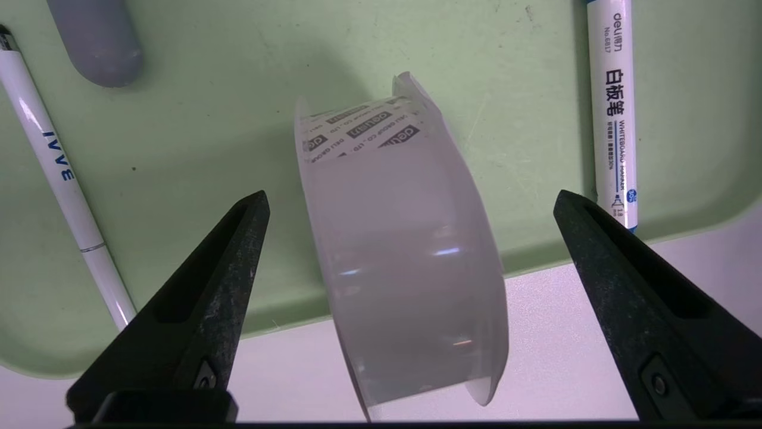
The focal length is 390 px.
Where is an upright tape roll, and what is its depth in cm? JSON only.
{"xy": [405, 262], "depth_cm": 8.3}
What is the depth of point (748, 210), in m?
0.194
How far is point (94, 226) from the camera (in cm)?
17.1
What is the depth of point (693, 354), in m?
0.067
